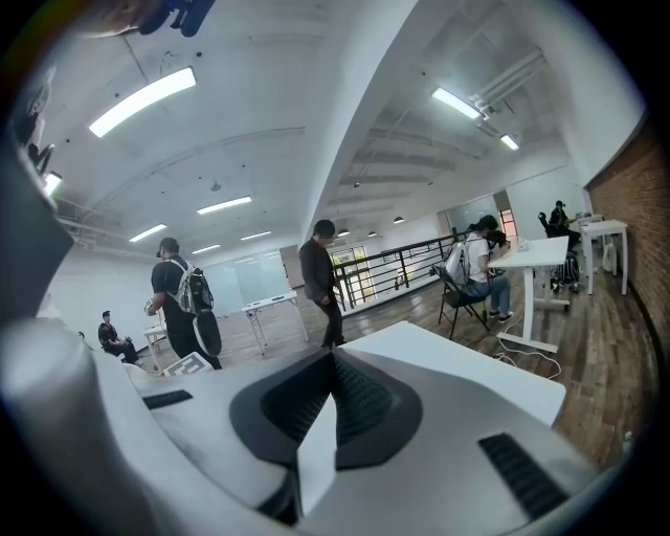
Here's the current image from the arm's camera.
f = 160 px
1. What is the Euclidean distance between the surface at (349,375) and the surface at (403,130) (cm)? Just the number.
334.6
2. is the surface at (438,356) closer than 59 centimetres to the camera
Yep
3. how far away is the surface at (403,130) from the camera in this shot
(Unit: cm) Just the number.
209.8
